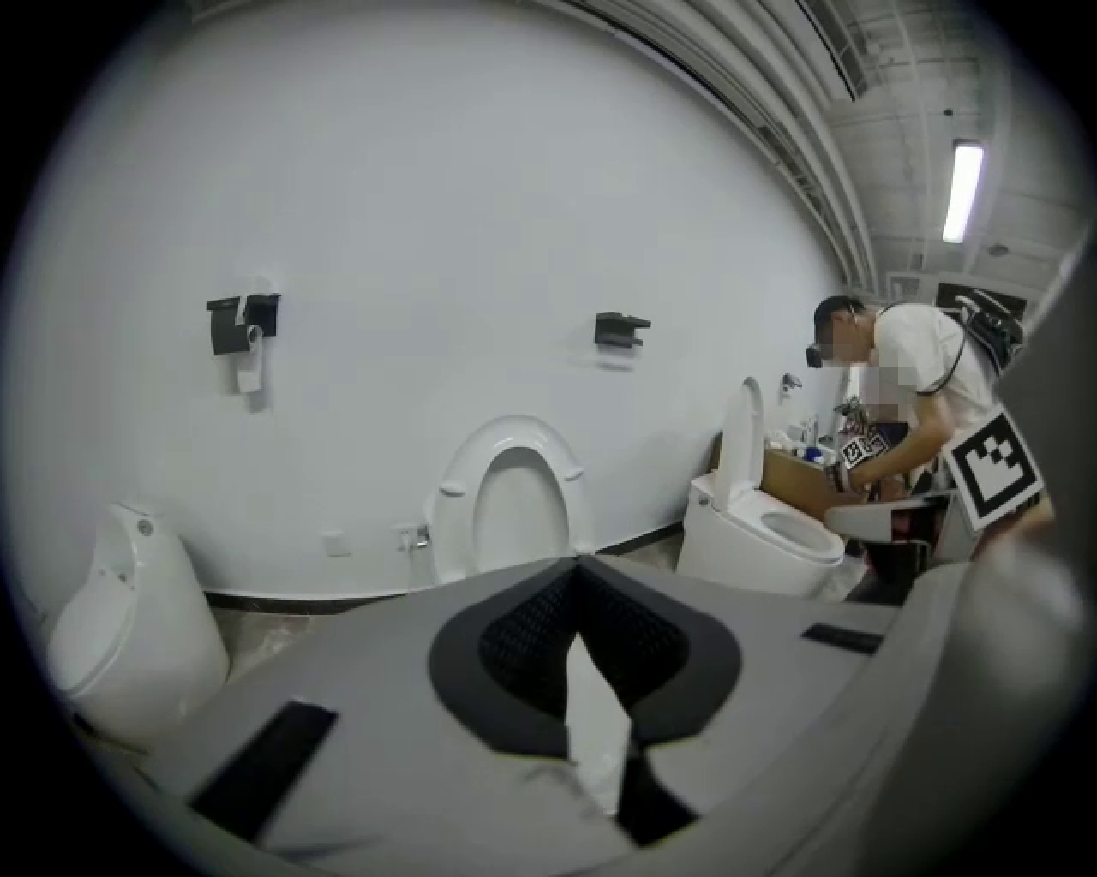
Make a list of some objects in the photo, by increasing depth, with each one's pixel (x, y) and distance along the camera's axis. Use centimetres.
white toilet: [513, 494]; 54.2 cm
white toilet: [737, 535]; 83.1 cm

